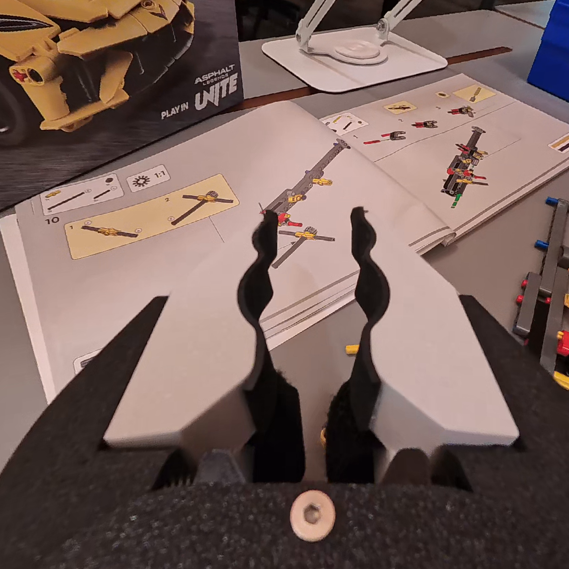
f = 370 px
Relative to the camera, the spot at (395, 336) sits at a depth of 8.2 centimeters.
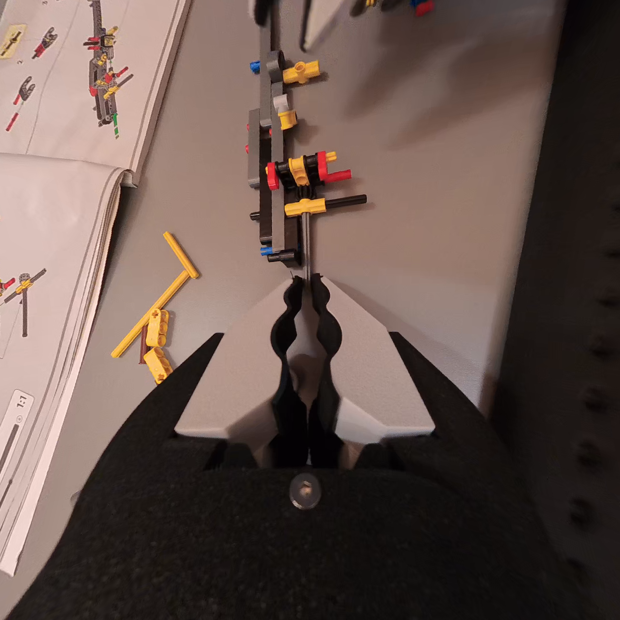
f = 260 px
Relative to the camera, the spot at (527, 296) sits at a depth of 12.4 centimeters.
